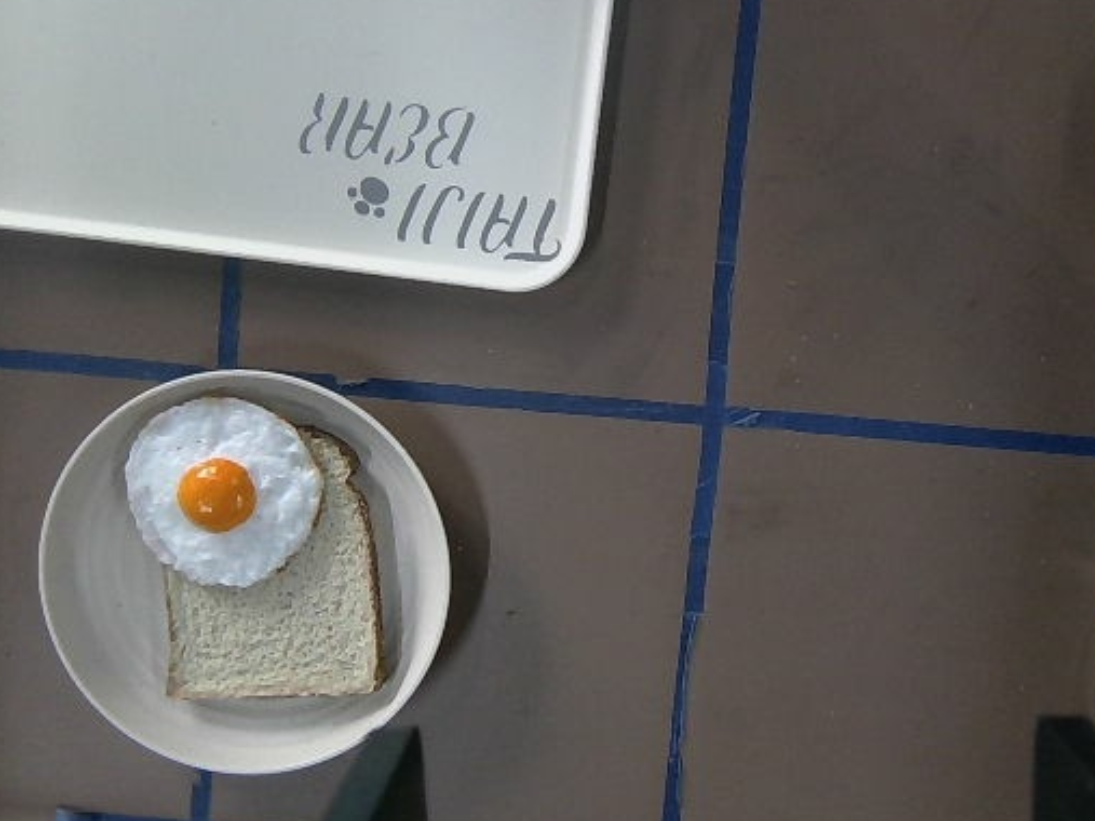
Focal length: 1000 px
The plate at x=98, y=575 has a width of 0.198 metres.
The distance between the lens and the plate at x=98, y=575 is 0.497 metres.
